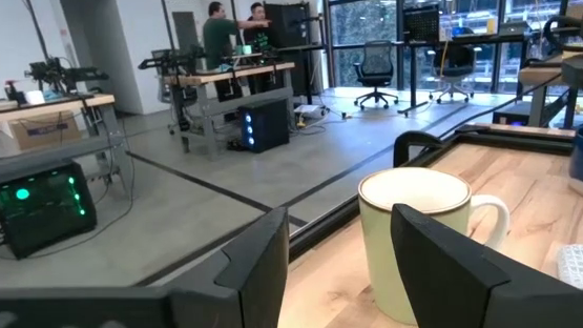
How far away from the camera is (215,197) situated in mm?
2588

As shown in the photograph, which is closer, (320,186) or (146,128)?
(320,186)

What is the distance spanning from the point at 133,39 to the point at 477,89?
4.820 m

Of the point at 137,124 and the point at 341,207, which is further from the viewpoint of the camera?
the point at 137,124

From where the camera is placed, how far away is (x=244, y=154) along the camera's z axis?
349.1cm

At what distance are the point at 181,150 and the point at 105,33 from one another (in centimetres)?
256.6

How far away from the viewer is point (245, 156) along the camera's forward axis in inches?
134.42

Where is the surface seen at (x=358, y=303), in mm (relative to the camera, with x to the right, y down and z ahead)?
(65, 134, 326)

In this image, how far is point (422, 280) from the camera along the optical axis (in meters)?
0.082

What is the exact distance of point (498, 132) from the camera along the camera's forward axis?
732 millimetres

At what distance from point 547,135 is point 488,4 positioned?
4.265 meters

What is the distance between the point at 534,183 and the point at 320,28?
4612 millimetres

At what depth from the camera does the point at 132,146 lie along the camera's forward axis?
4.131 m

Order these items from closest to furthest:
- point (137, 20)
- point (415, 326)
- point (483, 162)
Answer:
point (415, 326), point (483, 162), point (137, 20)

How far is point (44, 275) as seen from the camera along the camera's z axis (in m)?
1.849

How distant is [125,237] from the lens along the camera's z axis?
7.088 ft

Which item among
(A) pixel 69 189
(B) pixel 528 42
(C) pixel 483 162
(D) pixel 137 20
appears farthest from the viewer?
(D) pixel 137 20

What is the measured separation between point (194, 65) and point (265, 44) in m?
0.838

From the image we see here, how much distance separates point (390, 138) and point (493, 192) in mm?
3049

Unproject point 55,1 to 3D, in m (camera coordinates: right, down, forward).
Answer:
(-2.916, -2.007, 4.277)

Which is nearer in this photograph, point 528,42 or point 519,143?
point 519,143

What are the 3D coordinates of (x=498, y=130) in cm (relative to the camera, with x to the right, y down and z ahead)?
(46.5, -7.4, 73.8)

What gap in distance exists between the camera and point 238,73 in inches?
124.90
